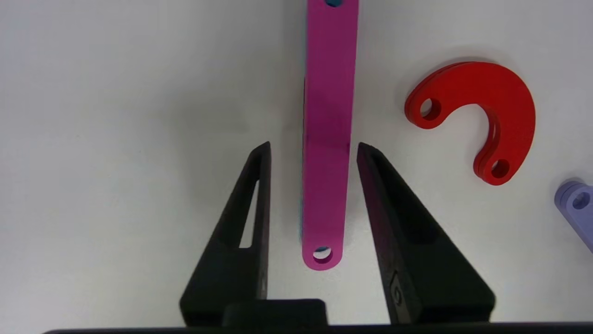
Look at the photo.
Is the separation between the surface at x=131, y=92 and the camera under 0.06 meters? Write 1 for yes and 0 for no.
0
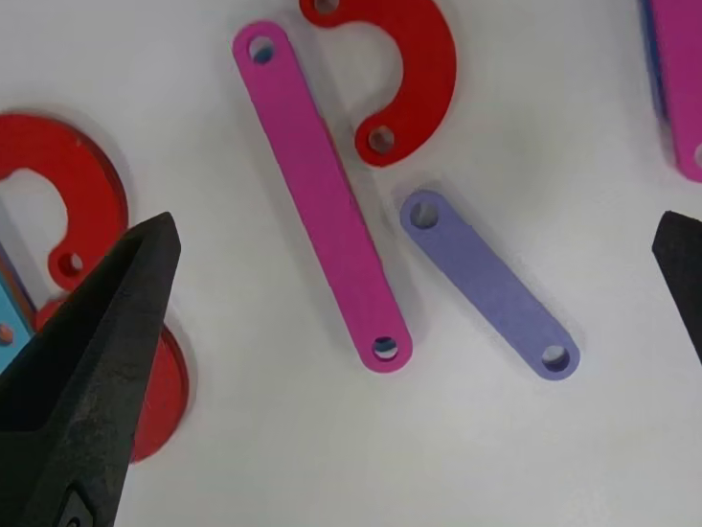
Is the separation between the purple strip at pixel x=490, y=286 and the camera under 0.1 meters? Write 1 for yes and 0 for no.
0
